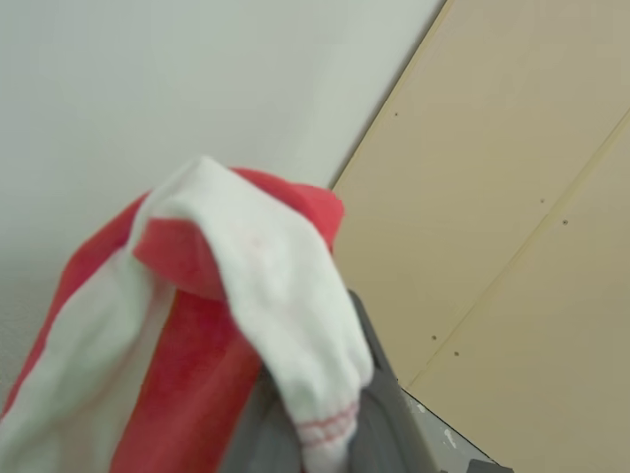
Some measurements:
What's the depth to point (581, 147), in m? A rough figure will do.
0.72 m.
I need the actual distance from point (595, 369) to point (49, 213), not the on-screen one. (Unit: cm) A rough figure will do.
92 cm.
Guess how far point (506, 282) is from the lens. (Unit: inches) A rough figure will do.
31 in.
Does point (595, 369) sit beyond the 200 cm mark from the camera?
No.
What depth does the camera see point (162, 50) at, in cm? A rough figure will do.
58 cm.
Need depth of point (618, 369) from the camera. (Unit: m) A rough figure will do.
0.75 m.
